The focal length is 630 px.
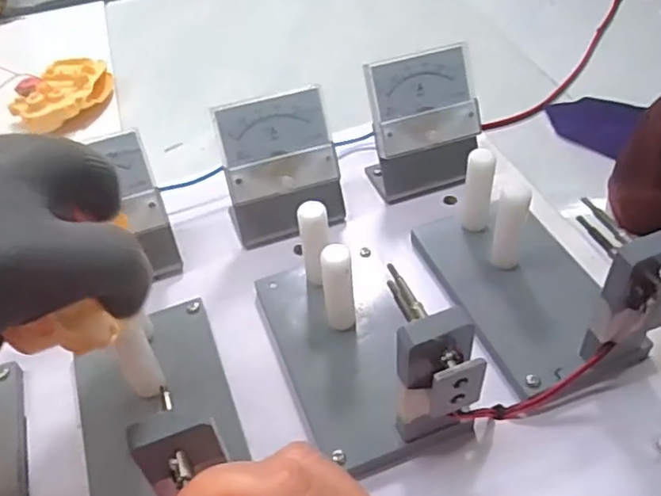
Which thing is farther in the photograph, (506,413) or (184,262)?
(184,262)

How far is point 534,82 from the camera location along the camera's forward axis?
59.9cm

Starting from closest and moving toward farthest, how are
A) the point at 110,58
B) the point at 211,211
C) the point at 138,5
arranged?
1. the point at 211,211
2. the point at 110,58
3. the point at 138,5

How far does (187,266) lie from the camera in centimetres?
36.9

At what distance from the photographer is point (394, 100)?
0.374 metres

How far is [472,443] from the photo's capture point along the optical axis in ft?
0.938

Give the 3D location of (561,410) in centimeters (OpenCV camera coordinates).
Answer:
(10.7, 7.5, 29.4)

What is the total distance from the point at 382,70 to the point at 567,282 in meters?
0.156

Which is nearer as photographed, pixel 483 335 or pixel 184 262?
pixel 483 335

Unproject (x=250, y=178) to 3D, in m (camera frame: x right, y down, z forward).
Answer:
(-0.045, -0.039, 0.356)

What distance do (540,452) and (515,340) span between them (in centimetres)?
5.4

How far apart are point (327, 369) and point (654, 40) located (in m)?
0.534

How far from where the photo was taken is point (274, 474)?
18.3 cm

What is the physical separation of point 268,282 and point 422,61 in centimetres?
15.9

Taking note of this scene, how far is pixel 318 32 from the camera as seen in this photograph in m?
0.708

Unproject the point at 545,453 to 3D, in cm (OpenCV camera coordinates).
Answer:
(9.7, 9.2, 28.4)

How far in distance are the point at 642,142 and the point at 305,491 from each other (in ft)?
1.338

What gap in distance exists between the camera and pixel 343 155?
17.09 inches

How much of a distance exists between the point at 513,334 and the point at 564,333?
0.024 metres

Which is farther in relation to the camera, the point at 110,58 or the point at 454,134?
the point at 110,58

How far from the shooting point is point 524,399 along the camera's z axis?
0.959 ft

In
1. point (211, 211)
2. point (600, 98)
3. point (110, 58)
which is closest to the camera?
point (211, 211)

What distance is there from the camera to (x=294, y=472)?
18.4 centimetres
